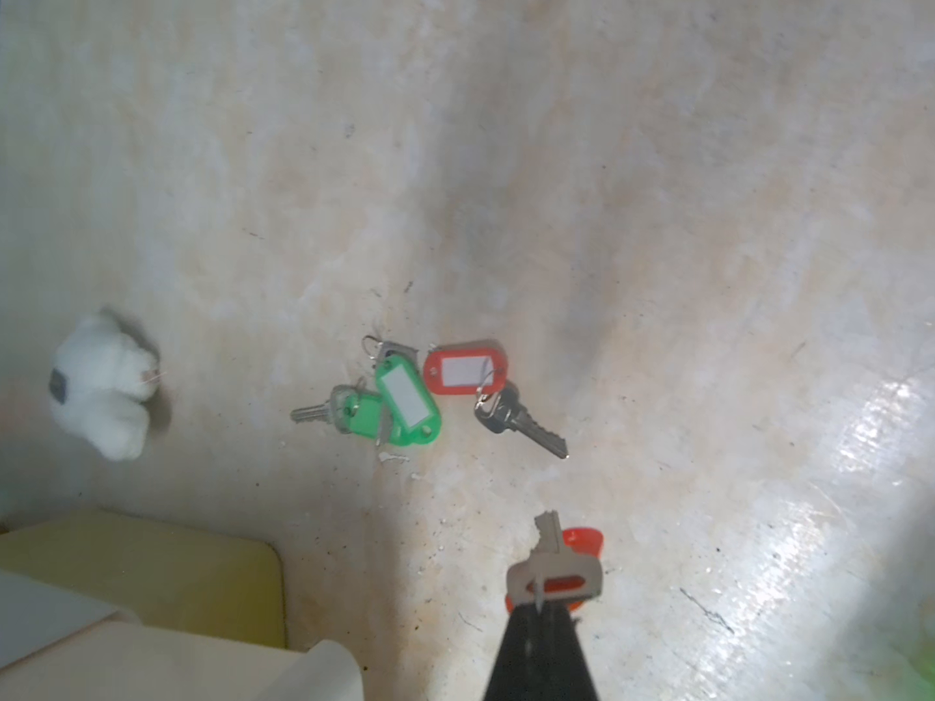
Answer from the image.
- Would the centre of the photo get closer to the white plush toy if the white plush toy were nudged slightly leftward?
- No
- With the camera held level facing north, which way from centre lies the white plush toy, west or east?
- West
